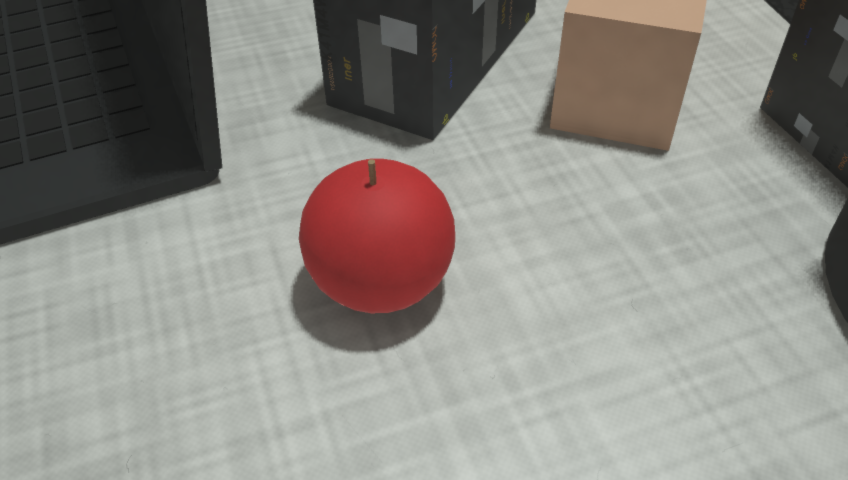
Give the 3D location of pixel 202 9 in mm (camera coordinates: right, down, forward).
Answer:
(-85, -89, 308)

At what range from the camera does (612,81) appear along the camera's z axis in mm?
362

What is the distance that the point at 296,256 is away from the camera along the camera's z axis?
0.34 meters

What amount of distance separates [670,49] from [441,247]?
140 millimetres

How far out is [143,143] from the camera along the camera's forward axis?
37.1cm

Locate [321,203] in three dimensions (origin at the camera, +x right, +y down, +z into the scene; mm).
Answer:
(-37, -13, 288)

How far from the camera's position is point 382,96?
1.256ft

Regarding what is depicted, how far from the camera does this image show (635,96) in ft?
1.20

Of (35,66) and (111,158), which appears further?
(35,66)

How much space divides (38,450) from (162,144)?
0.15 meters

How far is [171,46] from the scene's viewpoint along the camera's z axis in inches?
14.52

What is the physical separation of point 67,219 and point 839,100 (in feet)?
1.12

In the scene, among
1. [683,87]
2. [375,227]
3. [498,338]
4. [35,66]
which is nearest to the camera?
[375,227]

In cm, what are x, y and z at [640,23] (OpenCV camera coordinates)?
(9.1, -9.1, 33.8)

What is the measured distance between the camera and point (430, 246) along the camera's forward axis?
286 millimetres

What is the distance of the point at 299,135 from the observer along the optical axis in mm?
392

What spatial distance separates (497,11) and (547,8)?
0.07 m

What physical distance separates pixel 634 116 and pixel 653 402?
0.14 metres

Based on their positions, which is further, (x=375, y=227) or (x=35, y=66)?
(x=35, y=66)

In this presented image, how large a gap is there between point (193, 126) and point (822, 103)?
0.28 metres

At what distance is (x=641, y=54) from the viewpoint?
348mm

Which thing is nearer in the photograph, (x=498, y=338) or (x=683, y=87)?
(x=498, y=338)

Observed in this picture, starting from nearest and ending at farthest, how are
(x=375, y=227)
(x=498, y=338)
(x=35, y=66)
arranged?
(x=375, y=227) → (x=498, y=338) → (x=35, y=66)
